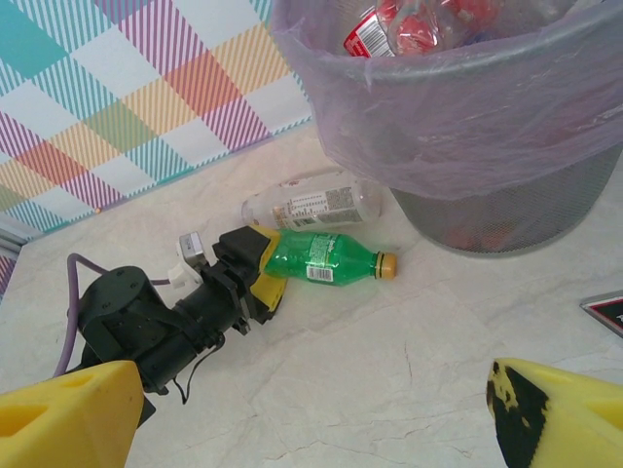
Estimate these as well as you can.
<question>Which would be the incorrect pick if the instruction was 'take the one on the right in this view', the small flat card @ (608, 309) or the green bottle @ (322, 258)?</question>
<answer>The green bottle</answer>
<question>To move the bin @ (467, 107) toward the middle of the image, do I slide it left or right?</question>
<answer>Left</answer>
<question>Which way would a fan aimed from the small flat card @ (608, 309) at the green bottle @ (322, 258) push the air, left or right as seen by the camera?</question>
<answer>Left</answer>
